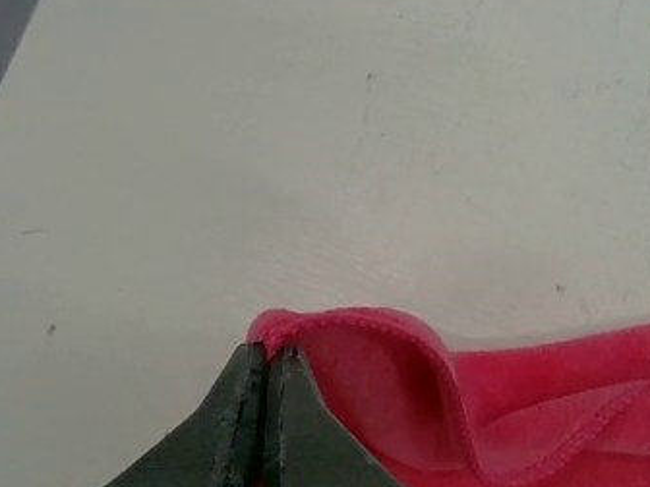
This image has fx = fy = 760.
please estimate depth for point (x=72, y=335)
[centimetres] Round it. Just the number.
34
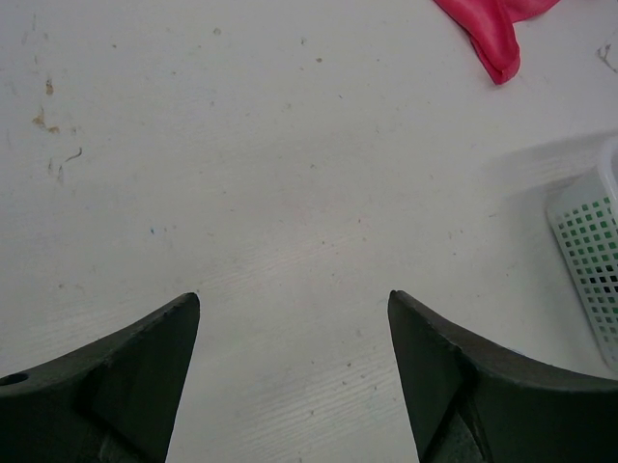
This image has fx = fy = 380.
please estimate depth for point (x=23, y=203)
[centimetres] Round it. Just the number.
29
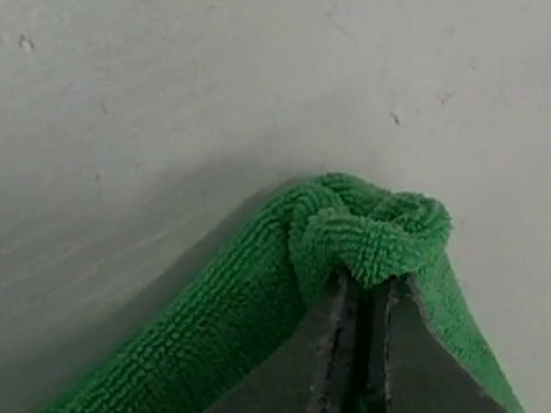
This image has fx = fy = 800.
please estimate depth for point (x=416, y=374)
[centimetres] Round it. Just the number.
9
